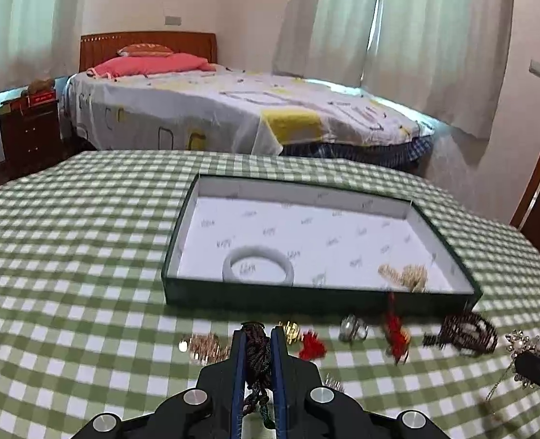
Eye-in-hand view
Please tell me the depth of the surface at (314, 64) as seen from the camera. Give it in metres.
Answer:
1.940 metres
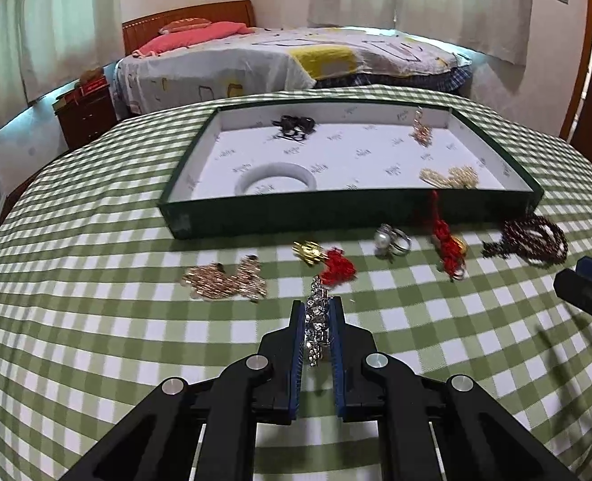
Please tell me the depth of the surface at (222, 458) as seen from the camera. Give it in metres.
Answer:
0.042 metres
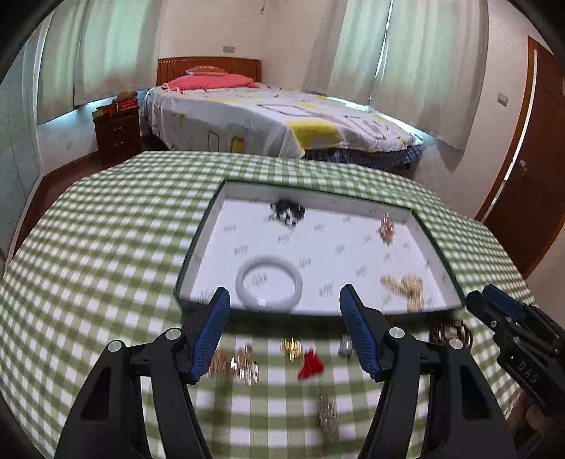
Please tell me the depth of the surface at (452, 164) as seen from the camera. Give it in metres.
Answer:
1.265 metres
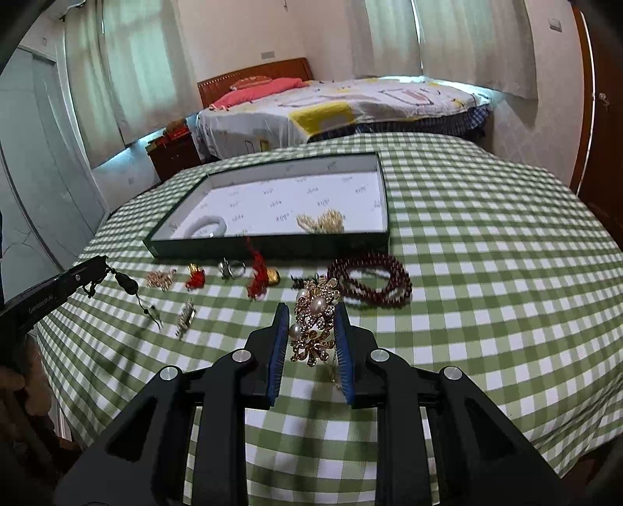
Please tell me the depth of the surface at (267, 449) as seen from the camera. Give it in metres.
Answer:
0.118 metres
